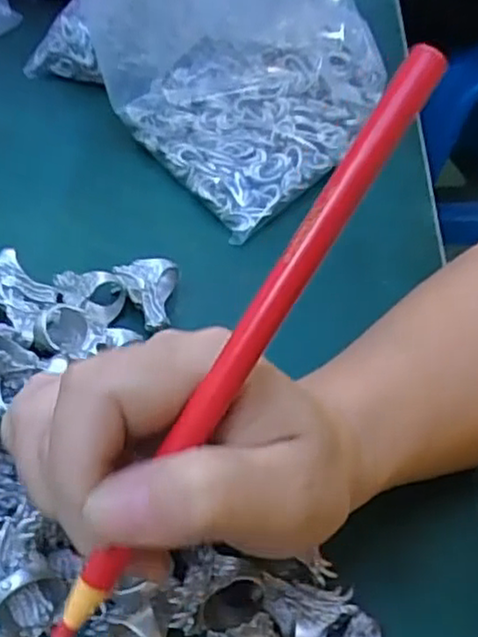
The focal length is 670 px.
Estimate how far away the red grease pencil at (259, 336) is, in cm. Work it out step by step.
Edge pixels: (435, 49), (54, 636)
Physical size parallel to the image plane ≈ 17.4 cm
Size in pixels = √((435 - 54)² + (636 - 49)²) = 700 px
Distance = focal length × physical size / size in pixels = 670 × 17.4 / 700 = 16.7 cm
